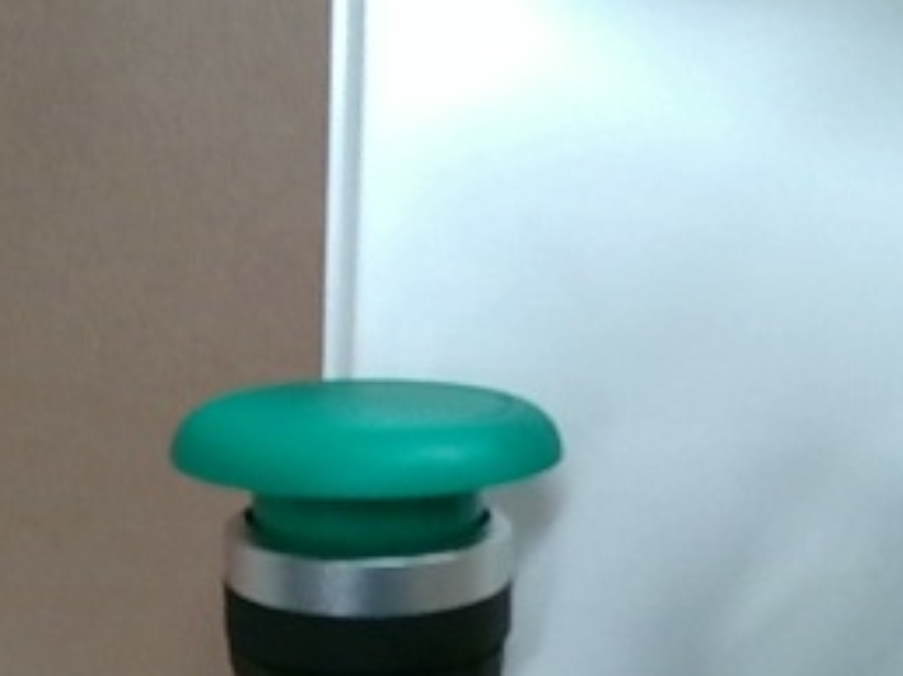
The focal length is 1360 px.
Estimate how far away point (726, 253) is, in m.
0.177
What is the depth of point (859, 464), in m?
0.187
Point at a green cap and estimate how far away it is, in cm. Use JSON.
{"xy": [344, 464], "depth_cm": 12.9}
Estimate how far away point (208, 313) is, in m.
0.245
